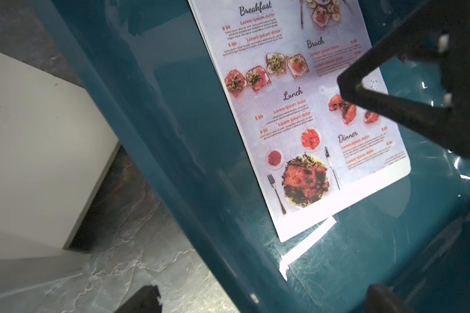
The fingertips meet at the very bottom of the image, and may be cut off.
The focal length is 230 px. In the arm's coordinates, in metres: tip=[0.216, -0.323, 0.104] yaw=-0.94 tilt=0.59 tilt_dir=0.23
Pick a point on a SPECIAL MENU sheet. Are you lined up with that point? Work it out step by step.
SPECIAL MENU sheet: pixel (279, 17)
Going straight down, the gripper lands at: (228, 245)
Error right in the image ≈ 0.038 m
Error up in the image ≈ 0.171 m
Image right, in the arm's axes = (cos(yaw), sin(yaw)) = (cos(-0.94), sin(-0.94)) = (0.590, -0.808)
Image up, in the arm's axes = (-sin(yaw), cos(yaw)) = (0.808, 0.590)
Move = error right × image right + error up × image up = 0.038 × (0.590, -0.808) + 0.171 × (0.808, 0.590) = (0.161, 0.070) m
New position = tip + move = (0.216, -0.323) + (0.161, 0.070) = (0.377, -0.253) m
Distance to move = √(0.161² + 0.070²) = 0.176 m
Lined up (within 0.02 m)? 0.176 ≥ 0.02, so no
